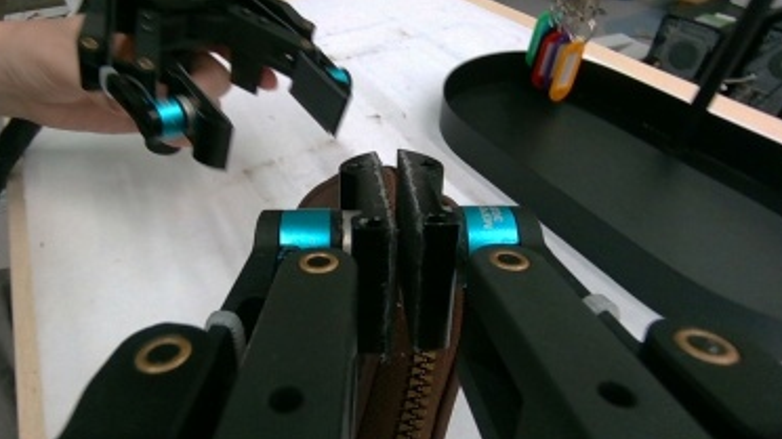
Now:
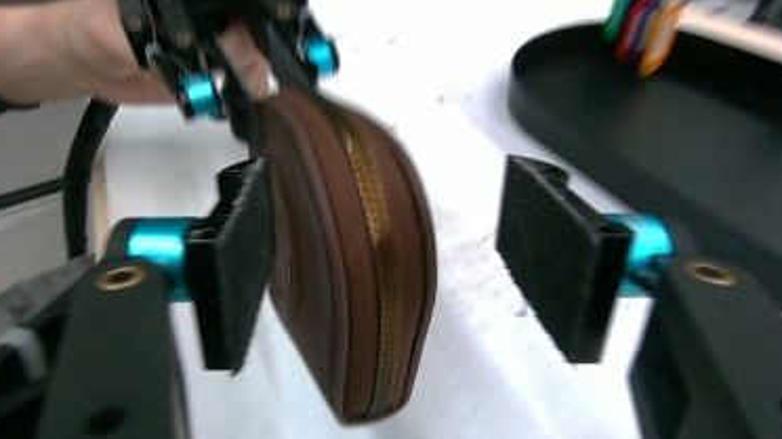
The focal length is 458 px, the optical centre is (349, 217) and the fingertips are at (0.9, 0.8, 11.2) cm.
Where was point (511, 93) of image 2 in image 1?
[443, 114]
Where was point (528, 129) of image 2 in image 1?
[454, 148]
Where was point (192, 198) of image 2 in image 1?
[124, 213]
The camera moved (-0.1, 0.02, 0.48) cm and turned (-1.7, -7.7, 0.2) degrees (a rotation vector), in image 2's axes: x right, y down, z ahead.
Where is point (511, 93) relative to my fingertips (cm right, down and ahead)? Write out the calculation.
Match in image 1: (443, 114)
Lens distortion: small
With the camera's turn undone = (443, 114) rotated by (1.7, 7.7, -0.2) degrees = (510, 95)
Shift in y = 95 − 93 = 2 px, too small to triangulate
Depth by eye ≈ 32.1 cm
Right of the camera = (x − centre x) × depth ÷ focal length = (511 − 349) × 32.1 ÷ 458 = 11.4 cm
Down from the camera = (y − centre y) × depth ÷ focal length = (93 − 217) × 32.1 ÷ 458 = -8.7 cm
Offset = (right, down, depth) − fingertips = (11.4, -8.7, 32.1) − (0.9, 0.8, 11.2) = (10.5, -9.5, 20.9) cm
Is that point where the fingertips would close? no
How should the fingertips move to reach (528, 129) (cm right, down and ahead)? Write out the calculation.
Match in image 1: (454, 148)
Lens distortion: small
With the camera's turn undone = (454, 148) rotated by (1.7, 7.7, -0.2) degrees = (522, 130)
Shift in x = 522 − 528 = -6 px, too small to triangulate
Depth by eye ≈ 30.6 cm
Right of the camera = (x − centre x) × depth ÷ focal length = (528 − 349) × 30.6 ÷ 458 = 12.0 cm
Down from the camera = (y − centre y) × depth ÷ focal length = (129 − 217) × 30.6 ÷ 458 = -5.9 cm
Offset = (right, down, depth) − fingertips = (12.0, -5.9, 30.6) − (0.9, 0.8, 11.2) = (11.1, -6.7, 19.4) cm
Is that point where the fingertips would close? no
